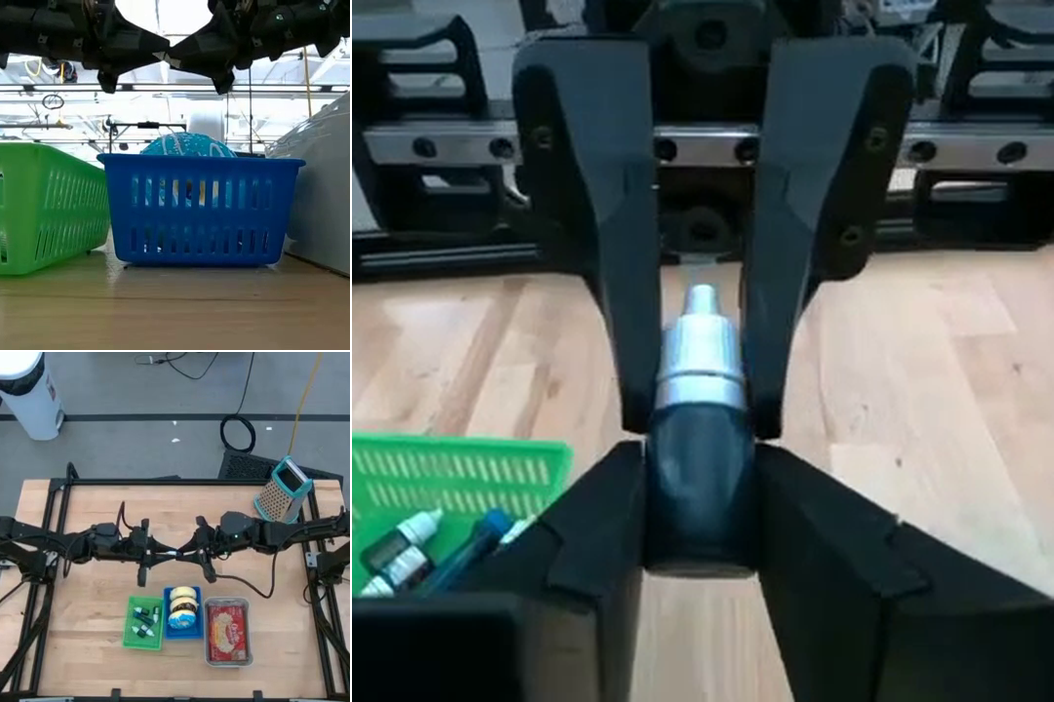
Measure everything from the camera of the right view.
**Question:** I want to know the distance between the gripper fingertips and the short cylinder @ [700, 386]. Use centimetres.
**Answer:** approx 1.7 centimetres

